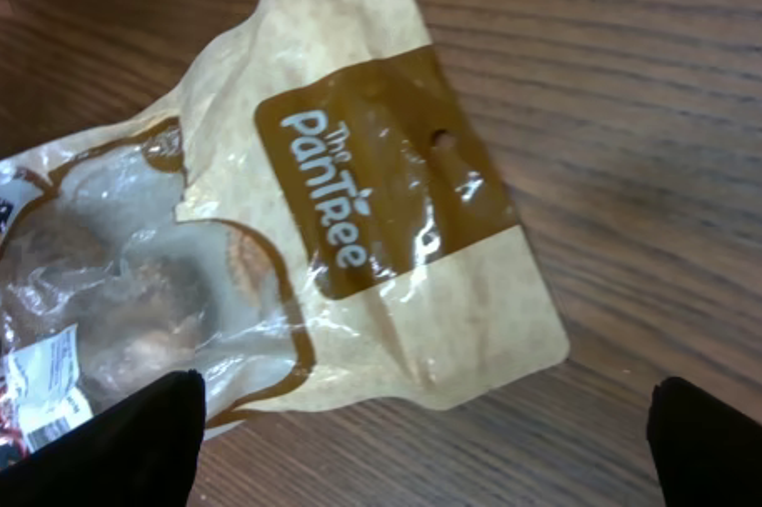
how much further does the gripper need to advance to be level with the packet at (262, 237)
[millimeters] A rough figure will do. 88 millimeters
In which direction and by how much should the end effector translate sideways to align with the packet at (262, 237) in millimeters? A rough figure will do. 57 millimeters to the left
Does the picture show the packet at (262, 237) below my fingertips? no
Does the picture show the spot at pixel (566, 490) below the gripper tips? yes
